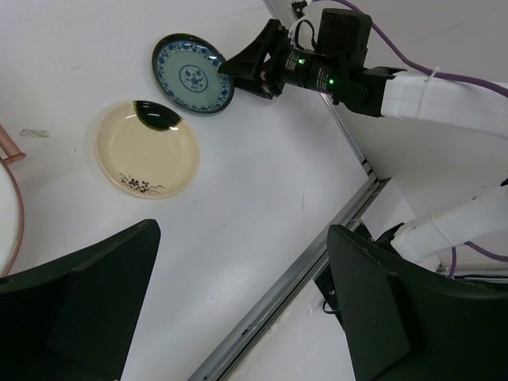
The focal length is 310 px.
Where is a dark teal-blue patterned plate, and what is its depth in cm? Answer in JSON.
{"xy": [192, 73], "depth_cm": 54.5}
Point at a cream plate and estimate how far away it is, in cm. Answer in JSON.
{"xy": [148, 148], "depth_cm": 47.0}
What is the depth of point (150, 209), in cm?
45.2
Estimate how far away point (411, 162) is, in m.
0.74
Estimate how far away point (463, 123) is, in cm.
36.9
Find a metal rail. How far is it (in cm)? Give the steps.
Position in the image: (278, 294)
Edge pixels: (282, 274), (300, 290)
Span in the image = sqrt((300 - 282)^2 + (290 - 274)^2) = 24 px
Physical span: about 4.5 cm
Distance = focal length * physical span / span in the image = 310 * 4.5 / 24 = 58.1 cm
